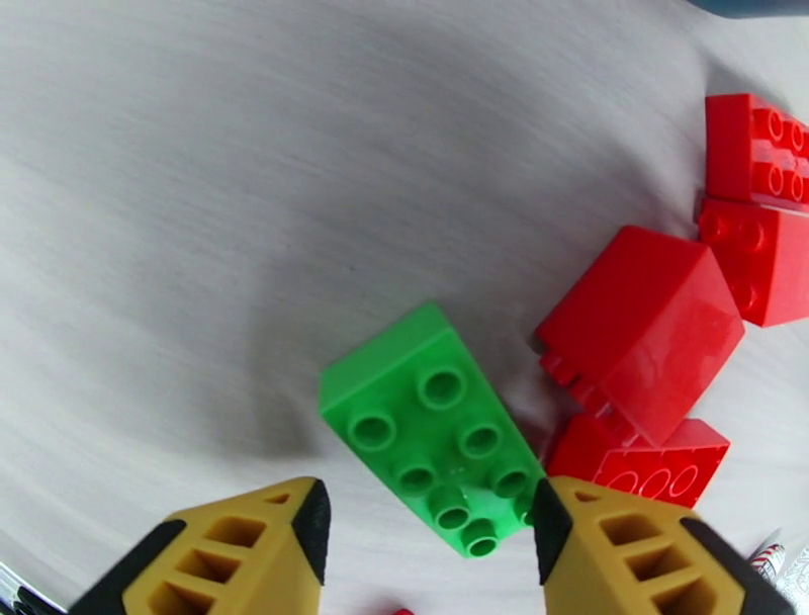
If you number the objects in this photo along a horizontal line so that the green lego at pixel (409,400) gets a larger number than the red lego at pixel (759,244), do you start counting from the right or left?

right

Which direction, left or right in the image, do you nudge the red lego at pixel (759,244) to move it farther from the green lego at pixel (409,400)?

right

